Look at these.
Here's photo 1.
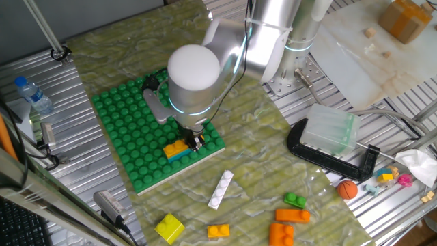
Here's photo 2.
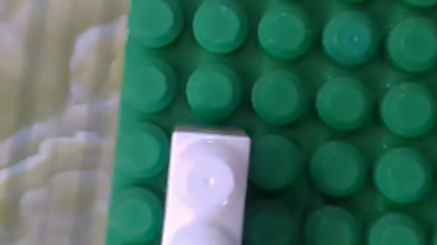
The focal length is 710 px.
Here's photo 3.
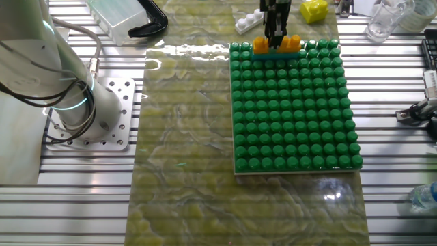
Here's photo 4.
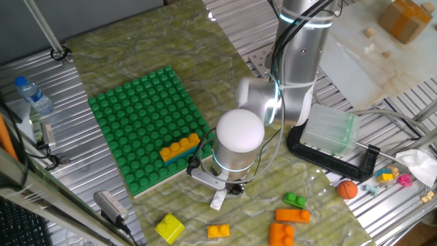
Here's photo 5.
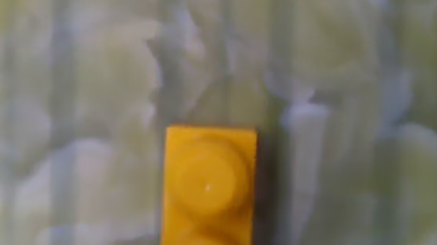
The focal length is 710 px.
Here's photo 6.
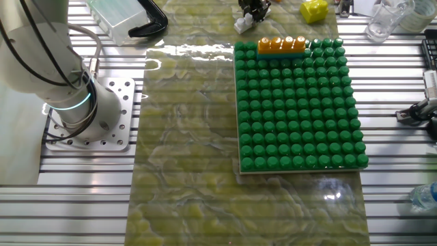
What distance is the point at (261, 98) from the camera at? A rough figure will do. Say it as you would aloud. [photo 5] Twenty-six centimetres.
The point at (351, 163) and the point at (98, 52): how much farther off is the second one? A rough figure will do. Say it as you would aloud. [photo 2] Six centimetres.
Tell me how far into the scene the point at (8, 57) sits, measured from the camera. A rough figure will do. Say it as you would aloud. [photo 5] Twenty-six centimetres.
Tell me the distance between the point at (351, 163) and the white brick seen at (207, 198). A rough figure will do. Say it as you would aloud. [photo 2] Ten centimetres.
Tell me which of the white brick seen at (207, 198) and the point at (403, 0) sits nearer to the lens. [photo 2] The white brick seen at (207, 198).
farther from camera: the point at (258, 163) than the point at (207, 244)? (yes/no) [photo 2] Yes.
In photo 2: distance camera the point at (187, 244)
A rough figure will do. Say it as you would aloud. Twenty-eight centimetres.
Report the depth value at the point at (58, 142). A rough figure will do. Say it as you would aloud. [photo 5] Twenty-six centimetres.
